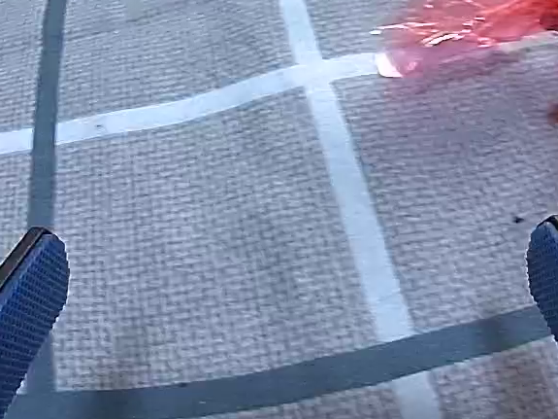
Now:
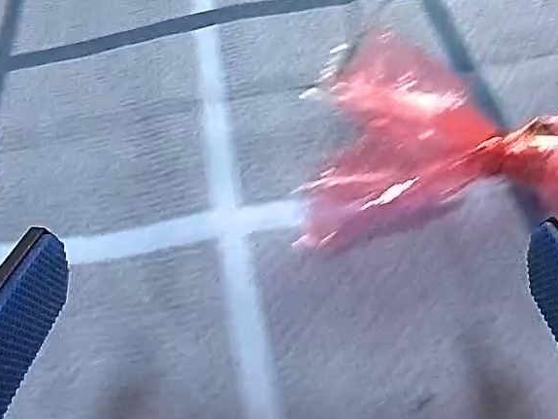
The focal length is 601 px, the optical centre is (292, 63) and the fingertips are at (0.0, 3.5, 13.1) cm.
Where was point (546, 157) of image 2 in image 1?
out of view
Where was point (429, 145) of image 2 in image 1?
out of view
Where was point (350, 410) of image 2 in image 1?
[449, 232]
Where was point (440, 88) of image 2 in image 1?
out of view
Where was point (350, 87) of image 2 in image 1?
out of view
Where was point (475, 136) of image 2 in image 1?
out of view
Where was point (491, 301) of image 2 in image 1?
out of view
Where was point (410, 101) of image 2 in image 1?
out of view
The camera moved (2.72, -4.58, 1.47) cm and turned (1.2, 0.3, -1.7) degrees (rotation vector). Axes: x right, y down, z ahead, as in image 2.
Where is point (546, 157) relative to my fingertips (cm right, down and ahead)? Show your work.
Same point in image 1: out of view, so can't triangulate
Depth ≈ 18.0 cm
Right of the camera ≈ 8.2 cm
Down from the camera ≈ 3.0 cm
Offset = (right, down, depth) − fingertips = (8.2, 3.0, 18.0) − (0.0, 3.5, 13.1) = (8.2, -0.5, 4.9) cm
Between the fingers? no
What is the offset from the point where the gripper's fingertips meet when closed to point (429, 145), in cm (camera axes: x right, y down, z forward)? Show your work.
Same point in image 1: out of view, so can't triangulate
Depth ≈ 18.6 cm
Right of the camera ≈ 4.4 cm
Down from the camera ≈ 2.6 cm
Offset = (right, down, depth) − fingertips = (4.4, 2.6, 18.6) − (0.0, 3.5, 13.1) = (4.4, -0.9, 5.5) cm
Between the fingers? no
